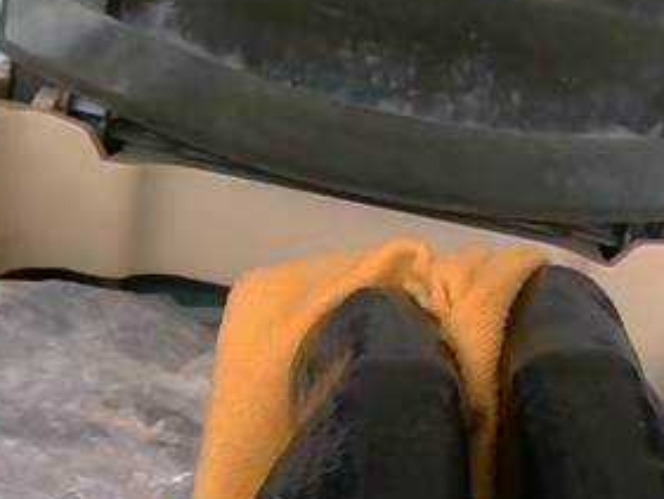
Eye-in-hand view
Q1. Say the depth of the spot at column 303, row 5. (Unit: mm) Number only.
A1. 538

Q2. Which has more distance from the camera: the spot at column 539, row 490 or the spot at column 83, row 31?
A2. spot at column 83, row 31

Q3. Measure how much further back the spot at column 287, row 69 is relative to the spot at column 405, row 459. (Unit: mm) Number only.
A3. 483

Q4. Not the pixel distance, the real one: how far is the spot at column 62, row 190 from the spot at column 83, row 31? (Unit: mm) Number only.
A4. 90

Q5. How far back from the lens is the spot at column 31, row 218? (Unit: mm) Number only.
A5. 543

